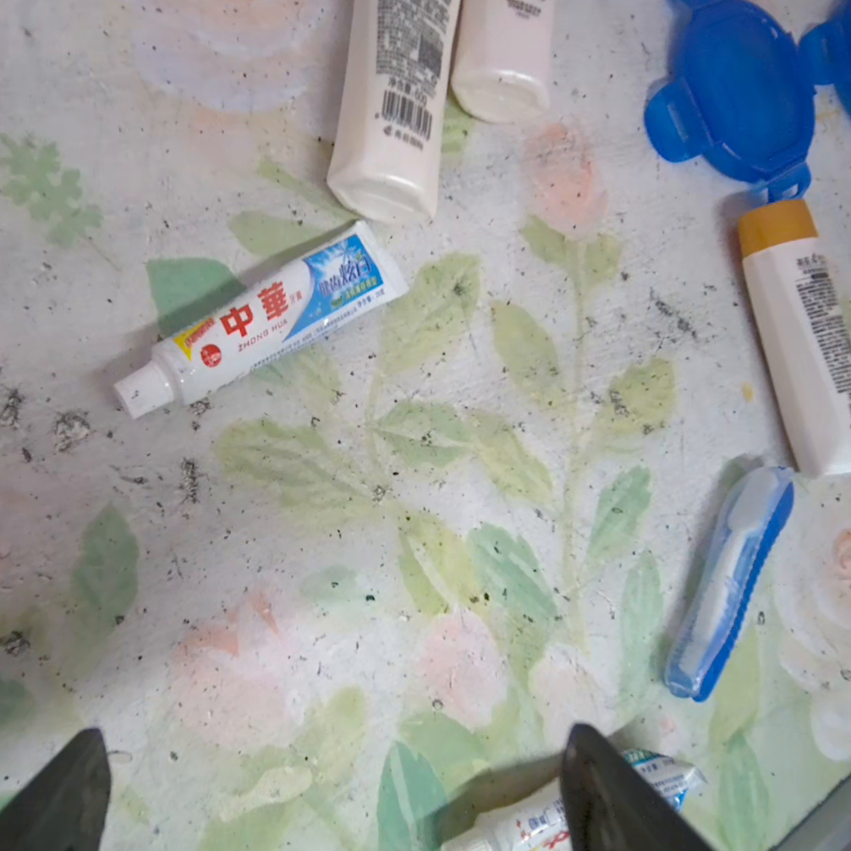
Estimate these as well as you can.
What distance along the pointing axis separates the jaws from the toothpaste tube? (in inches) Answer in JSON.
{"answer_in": 4.1}
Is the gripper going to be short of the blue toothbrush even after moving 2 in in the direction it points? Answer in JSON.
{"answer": true}
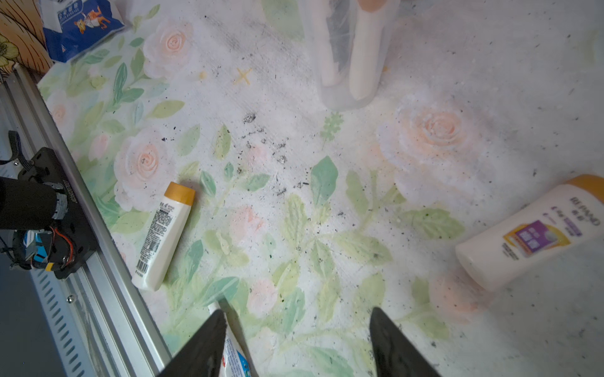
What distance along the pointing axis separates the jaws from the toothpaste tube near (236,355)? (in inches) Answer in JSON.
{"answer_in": 2.5}
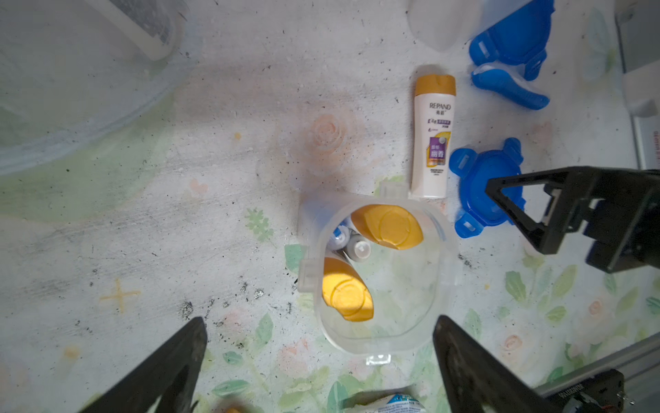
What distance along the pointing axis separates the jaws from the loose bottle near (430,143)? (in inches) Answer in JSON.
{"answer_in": 6.9}
